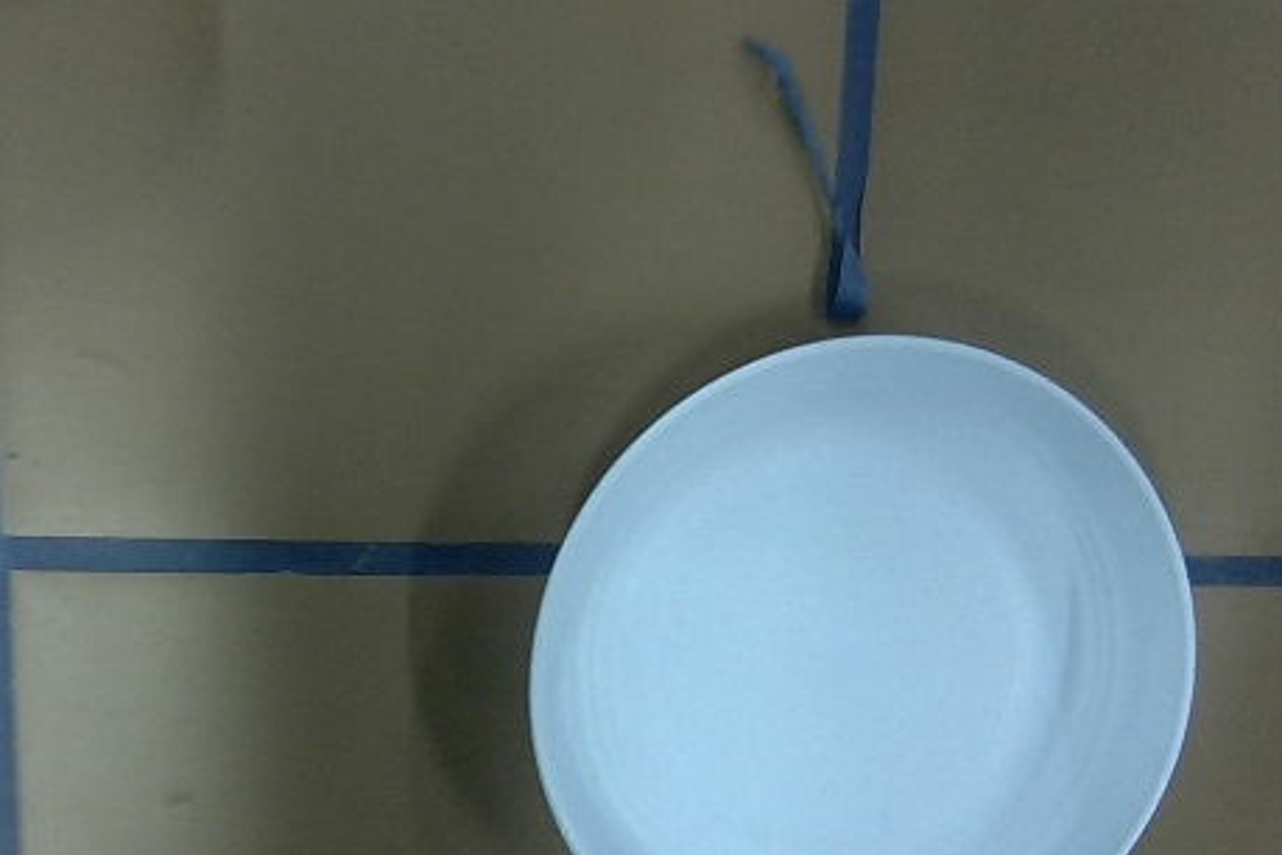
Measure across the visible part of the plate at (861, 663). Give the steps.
Actual size ≈ 22.1 cm
Opposite edges: (532, 669), (1191, 669)
Apparent size = 1191 - 532 = 659 px
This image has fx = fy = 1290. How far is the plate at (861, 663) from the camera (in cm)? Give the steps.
Distance = focal length × actual size / apparent size = 1290 × 22.1 / 659 = 43.3 cm
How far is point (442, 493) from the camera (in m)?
0.450
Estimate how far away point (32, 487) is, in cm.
44.5
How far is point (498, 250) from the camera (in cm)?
43.7
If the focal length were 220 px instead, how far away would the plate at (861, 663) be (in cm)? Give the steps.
Distance = focal length × actual size / apparent size = 220 × 22.1 / 659 = 7.4 cm
